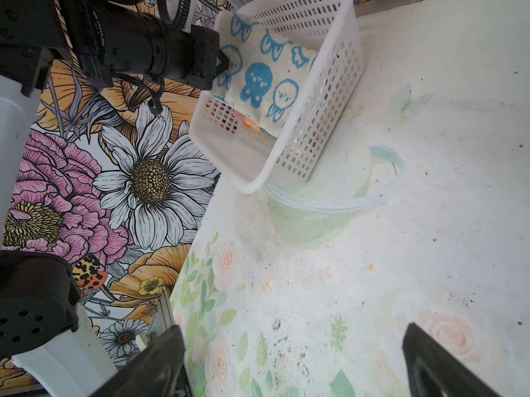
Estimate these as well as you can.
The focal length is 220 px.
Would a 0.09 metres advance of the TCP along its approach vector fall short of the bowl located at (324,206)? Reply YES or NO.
YES
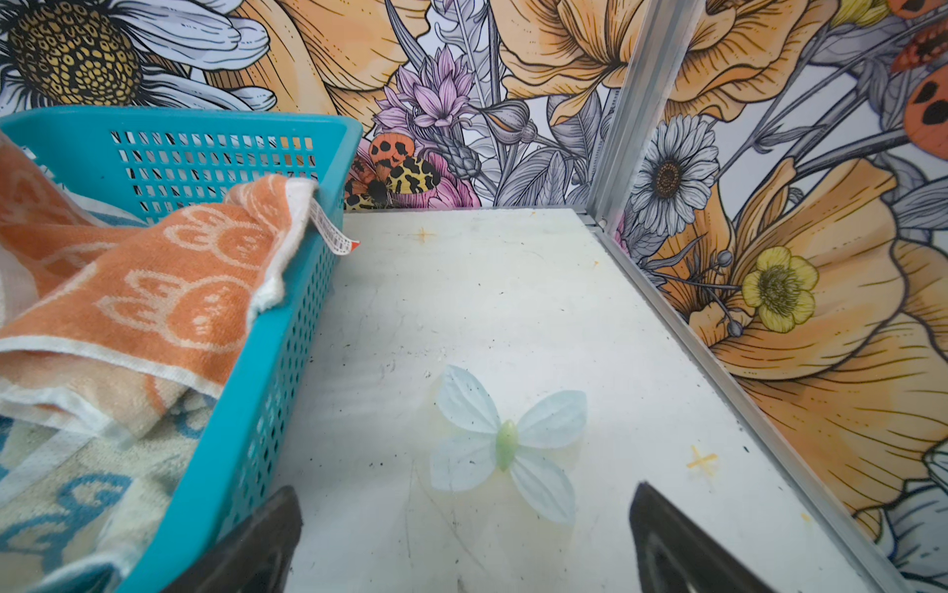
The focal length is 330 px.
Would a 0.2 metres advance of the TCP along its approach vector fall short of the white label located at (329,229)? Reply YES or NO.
NO
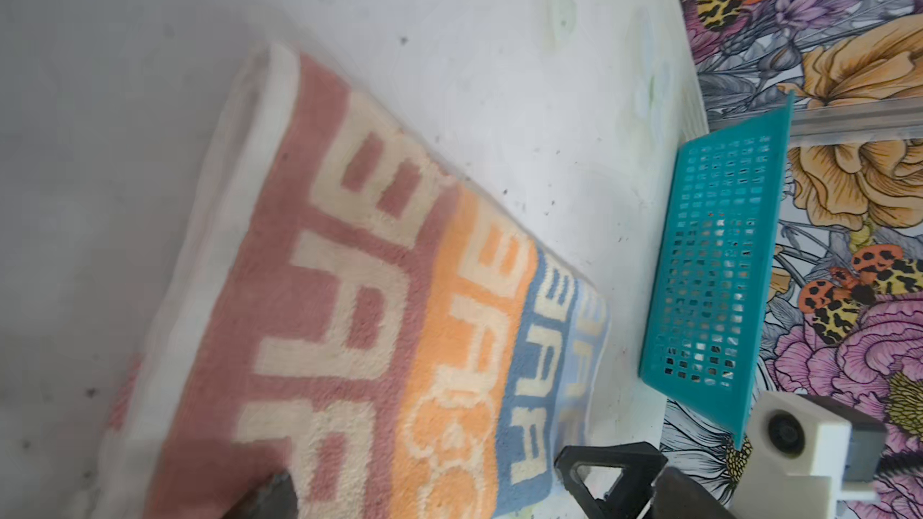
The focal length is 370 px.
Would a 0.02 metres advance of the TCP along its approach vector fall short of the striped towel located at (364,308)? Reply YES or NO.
YES
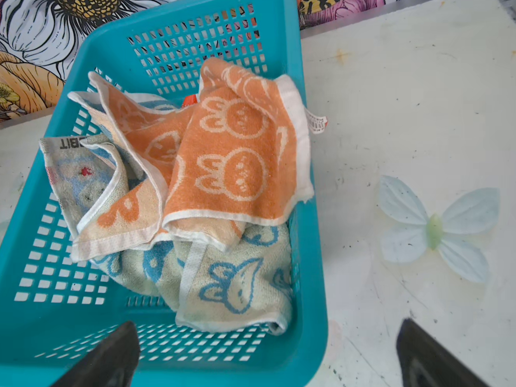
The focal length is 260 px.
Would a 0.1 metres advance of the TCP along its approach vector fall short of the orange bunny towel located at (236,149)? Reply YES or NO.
YES
